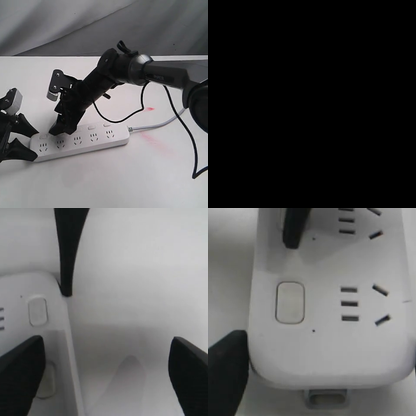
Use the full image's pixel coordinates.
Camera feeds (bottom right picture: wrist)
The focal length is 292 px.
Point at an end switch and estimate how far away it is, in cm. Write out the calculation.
Pixel: (289, 303)
Opposite edges: (289, 281), (289, 323)
Size in the image = 323 - 281 = 42 px
True size ≈ 1.7 cm
Distance from the camera = focal length · true size / size in the image = 292 · 1.7 / 42 = 11.8 cm
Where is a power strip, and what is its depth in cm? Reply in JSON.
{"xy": [328, 346], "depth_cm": 11.2}
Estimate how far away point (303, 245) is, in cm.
12.5
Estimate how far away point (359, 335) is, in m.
0.115
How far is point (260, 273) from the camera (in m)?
0.118
